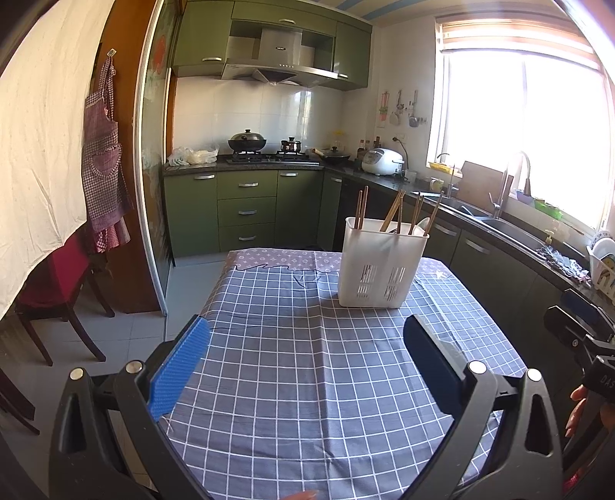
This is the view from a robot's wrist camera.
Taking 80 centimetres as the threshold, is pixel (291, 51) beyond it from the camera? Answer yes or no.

Yes.

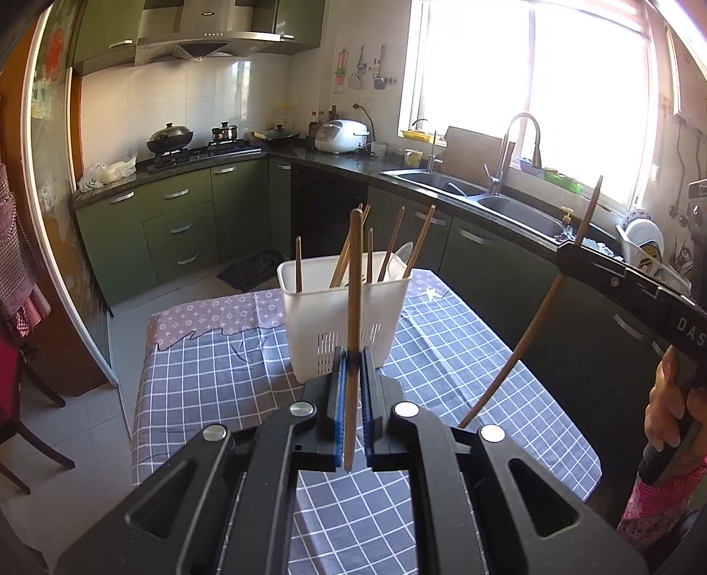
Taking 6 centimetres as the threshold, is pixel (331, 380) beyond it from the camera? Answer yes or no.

Yes.

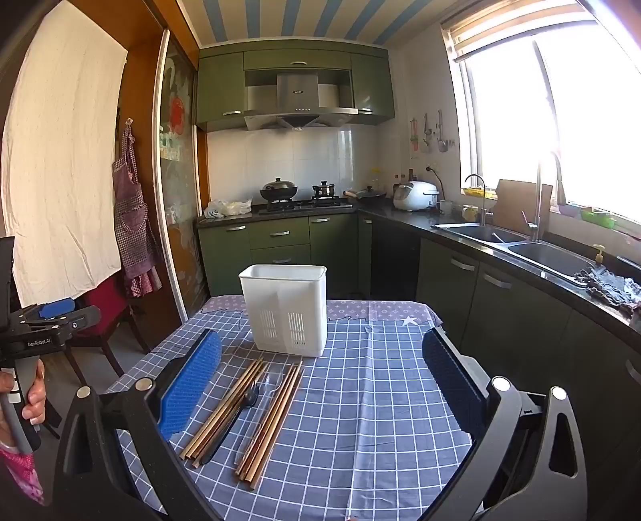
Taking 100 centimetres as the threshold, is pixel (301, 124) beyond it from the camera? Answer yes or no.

Yes.

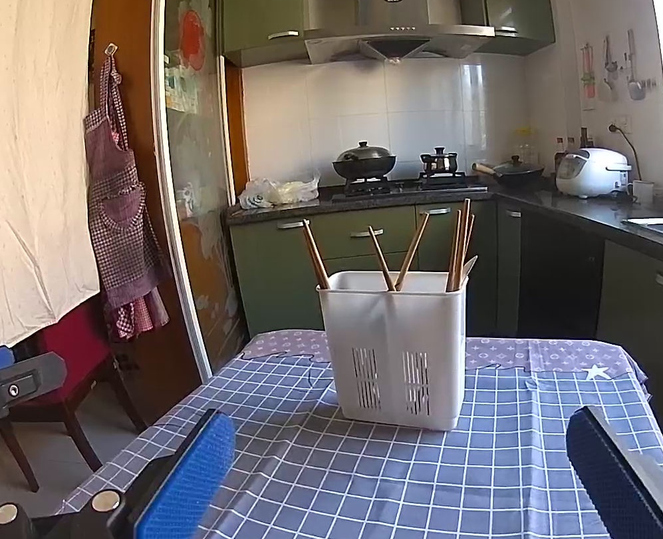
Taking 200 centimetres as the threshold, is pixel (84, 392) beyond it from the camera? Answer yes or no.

No.

